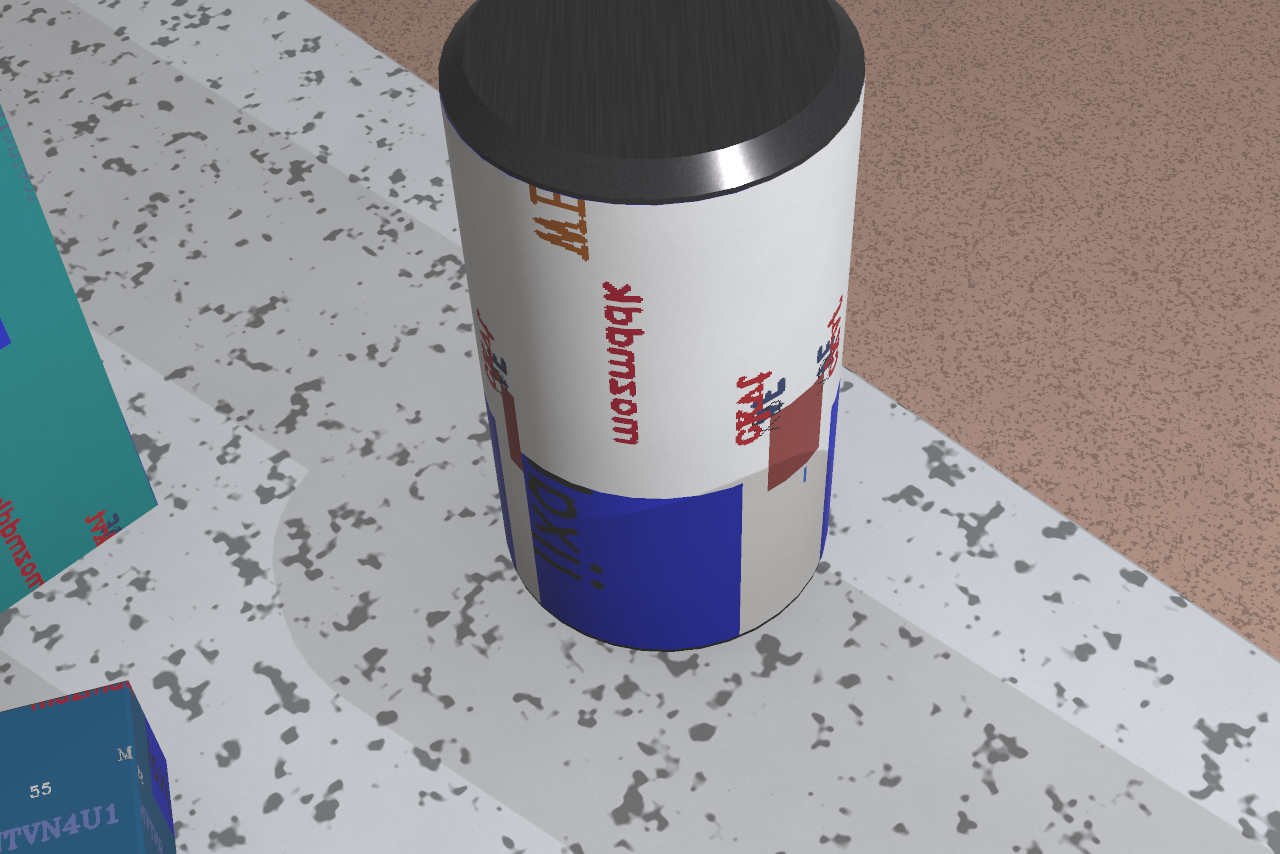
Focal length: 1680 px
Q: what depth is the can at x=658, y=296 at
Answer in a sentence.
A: The camera is separated from the can at x=658, y=296 by 0.252 meters.
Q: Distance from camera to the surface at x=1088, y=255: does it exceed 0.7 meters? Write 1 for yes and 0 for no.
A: 1
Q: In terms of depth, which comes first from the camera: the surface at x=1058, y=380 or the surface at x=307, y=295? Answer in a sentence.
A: In this photo, of the surface at x=1058, y=380 and the surface at x=307, y=295, the one closer to the camera is the surface at x=307, y=295.
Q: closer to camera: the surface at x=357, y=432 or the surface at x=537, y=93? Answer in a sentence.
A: Depth-wise, of the surface at x=357, y=432 and the surface at x=537, y=93, the nearer is the surface at x=537, y=93.
